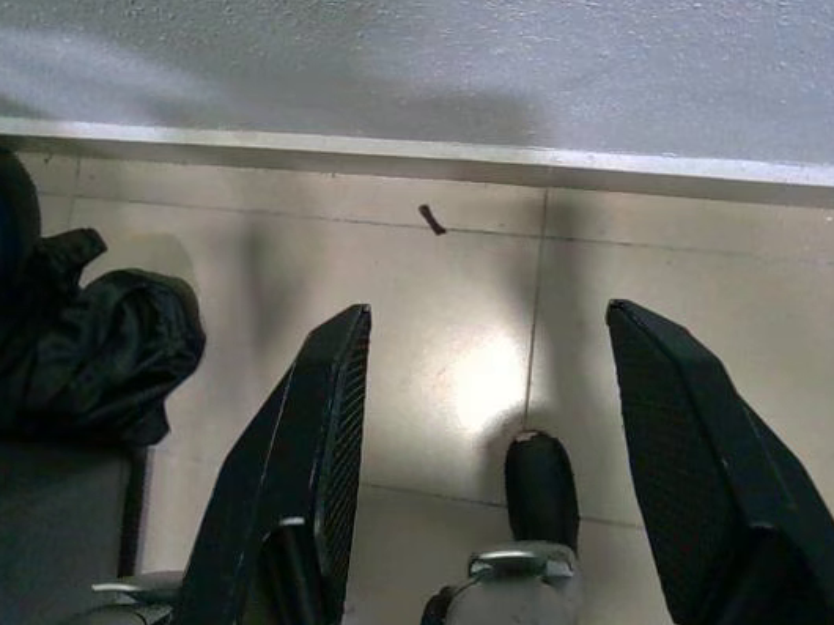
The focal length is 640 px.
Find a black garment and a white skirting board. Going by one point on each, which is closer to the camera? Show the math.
Black garment: at (38, 358), depth ≈ 69.4 cm
White skirting board: at (639, 173), depth ≈ 58.8 cm
Compare the depths: 58.8 < 69.4
Closer to the camera: white skirting board
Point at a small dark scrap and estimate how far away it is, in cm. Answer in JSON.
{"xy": [424, 210], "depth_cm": 71.3}
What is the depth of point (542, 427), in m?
0.669
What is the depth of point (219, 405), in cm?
73.0
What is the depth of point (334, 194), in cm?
73.1
